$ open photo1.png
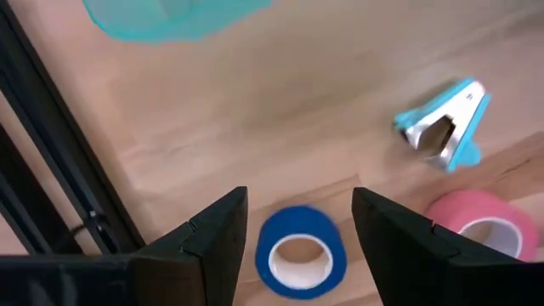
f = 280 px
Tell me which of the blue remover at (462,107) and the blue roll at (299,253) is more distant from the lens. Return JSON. {"answer": "blue roll"}
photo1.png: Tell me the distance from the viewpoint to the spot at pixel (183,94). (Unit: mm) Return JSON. {"answer_mm": 186}
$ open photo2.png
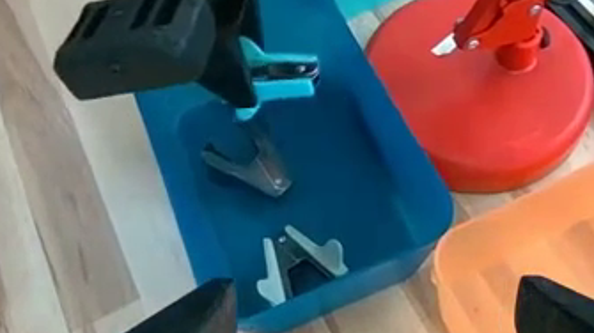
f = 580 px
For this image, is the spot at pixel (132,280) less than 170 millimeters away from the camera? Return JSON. {"answer": false}
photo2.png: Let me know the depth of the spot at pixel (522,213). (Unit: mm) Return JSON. {"answer_mm": 289}
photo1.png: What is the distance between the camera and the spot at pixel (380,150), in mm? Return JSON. {"answer_mm": 188}
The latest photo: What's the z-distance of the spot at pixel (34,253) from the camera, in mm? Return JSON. {"answer_mm": 358}
